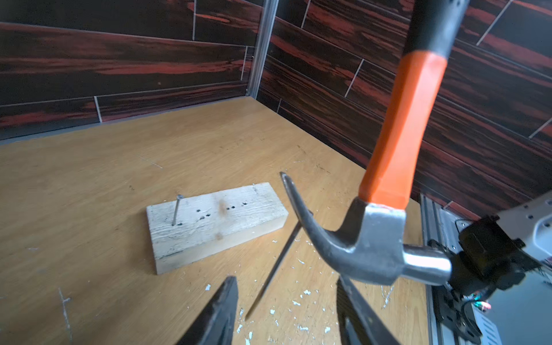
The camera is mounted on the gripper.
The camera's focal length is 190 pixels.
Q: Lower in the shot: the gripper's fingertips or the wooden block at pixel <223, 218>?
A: The gripper's fingertips
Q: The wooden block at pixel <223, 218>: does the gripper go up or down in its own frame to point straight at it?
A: Down
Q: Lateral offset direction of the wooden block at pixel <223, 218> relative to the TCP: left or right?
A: Left
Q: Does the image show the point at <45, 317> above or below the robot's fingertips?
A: Below
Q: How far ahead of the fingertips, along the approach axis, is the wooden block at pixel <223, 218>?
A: About 16.6cm
